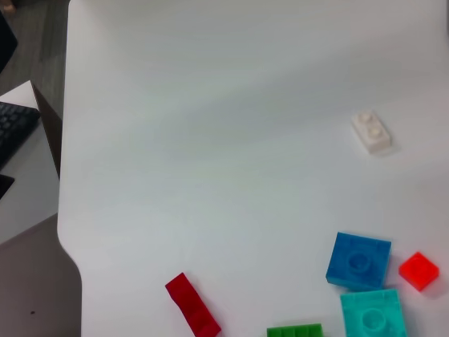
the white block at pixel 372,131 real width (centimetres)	1.9
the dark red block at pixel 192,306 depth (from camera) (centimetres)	31.4
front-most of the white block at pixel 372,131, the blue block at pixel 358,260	blue block
